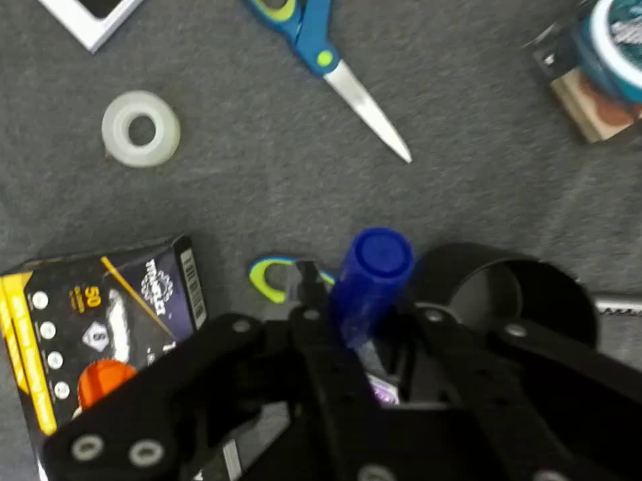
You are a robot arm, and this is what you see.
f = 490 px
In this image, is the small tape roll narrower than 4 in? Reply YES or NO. YES
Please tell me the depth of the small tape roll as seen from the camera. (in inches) About 13.9 in.
